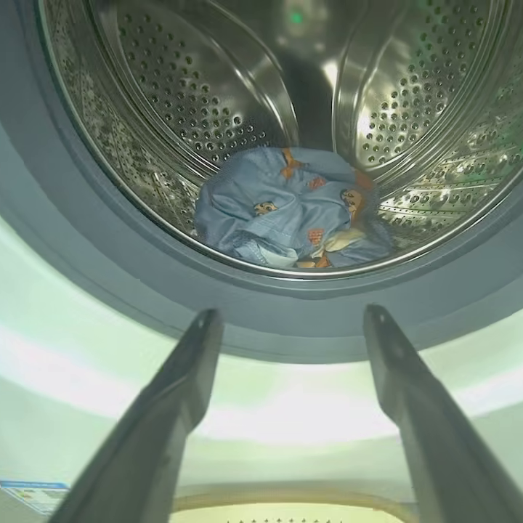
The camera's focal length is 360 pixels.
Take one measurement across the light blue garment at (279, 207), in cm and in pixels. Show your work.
Actual size ~ 17.8 cm
Edge pixels: (196, 207), (375, 207)
Size in the image = 375 - 196 = 179 px
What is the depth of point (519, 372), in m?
0.24
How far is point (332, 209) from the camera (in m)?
0.34
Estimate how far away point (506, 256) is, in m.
0.22
